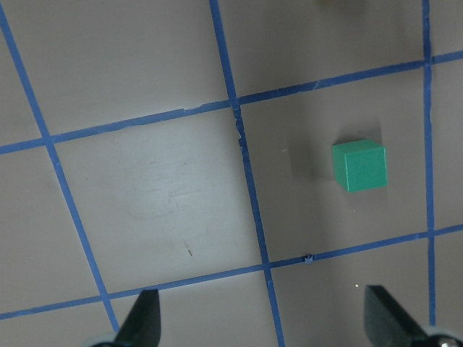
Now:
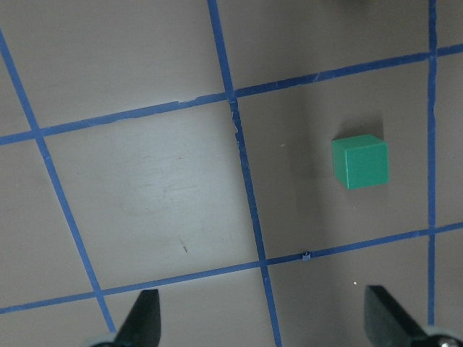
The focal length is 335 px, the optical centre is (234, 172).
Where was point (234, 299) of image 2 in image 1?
[237, 302]
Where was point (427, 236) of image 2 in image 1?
[426, 239]
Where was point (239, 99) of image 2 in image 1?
[242, 106]
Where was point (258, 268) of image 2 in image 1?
[261, 271]
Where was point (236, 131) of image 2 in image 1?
[240, 137]
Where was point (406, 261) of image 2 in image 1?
[406, 263]
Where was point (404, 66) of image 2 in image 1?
[400, 73]
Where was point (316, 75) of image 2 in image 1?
[316, 83]
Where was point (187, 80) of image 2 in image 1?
[192, 88]
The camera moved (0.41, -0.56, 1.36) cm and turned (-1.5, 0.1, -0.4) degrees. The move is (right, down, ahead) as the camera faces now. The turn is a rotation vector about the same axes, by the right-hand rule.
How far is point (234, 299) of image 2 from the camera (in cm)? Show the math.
In image 1: (237, 302)
Lens distortion: small
With the camera's turn undone = (237, 302) rotated by (1.5, -0.1, 0.4) degrees = (236, 292)
Shift in y = 292 - 299 = -7 px, too small to triangulate
Estimated depth: about 49.5 cm
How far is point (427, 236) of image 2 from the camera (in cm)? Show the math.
In image 1: (426, 239)
Lens distortion: small
With the camera's turn undone = (426, 239) rotated by (1.5, -0.1, 0.4) degrees = (424, 231)
Shift in y = 231 - 236 = -5 px, too small to triangulate
Estimated depth: about 47.2 cm
